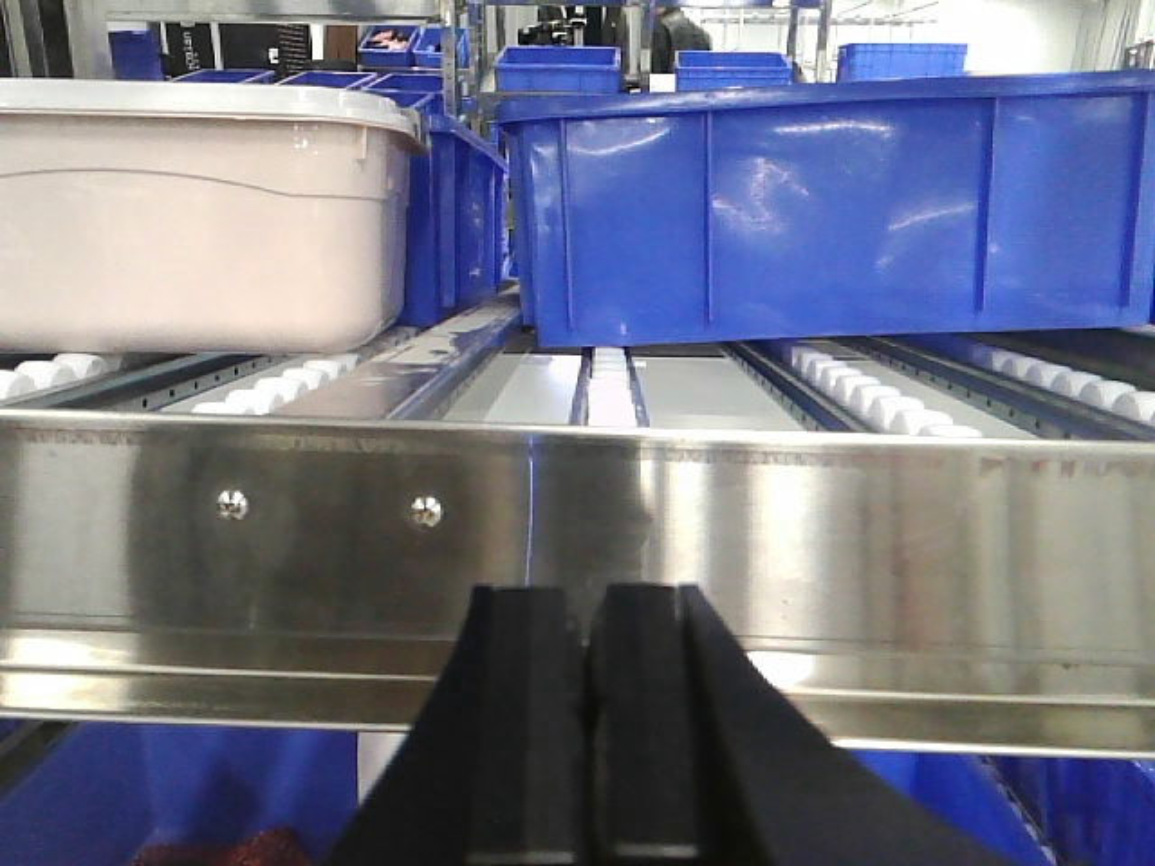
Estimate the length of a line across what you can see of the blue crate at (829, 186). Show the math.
Actual size ≈ 17.0 cm
Edge pixels: (825, 85), (835, 334)
Size in the image = sqrt((835 - 825)^2 + (334 - 85)^2) = 249 px
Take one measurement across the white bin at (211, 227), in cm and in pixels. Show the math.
Actual size ≈ 14.9 cm
Edge pixels: (211, 85), (211, 349)
Size in the image = 349 - 85 = 264 px
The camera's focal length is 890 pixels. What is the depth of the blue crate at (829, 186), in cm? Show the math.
Depth = focal length * actual size / size in the image = 890 * 17.0 / 249 = 60.8 cm
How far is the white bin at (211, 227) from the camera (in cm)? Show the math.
Depth = focal length * actual size / size in the image = 890 * 14.9 / 264 = 50.2 cm
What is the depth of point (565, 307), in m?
0.65
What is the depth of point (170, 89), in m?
0.47
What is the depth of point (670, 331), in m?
0.65
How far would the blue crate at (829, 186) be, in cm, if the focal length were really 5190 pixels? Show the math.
Depth = focal length * actual size / size in the image = 5190 * 17.0 / 249 = 354.3 cm
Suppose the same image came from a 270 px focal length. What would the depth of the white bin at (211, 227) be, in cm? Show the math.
Depth = focal length * actual size / size in the image = 270 * 14.9 / 264 = 15.2 cm
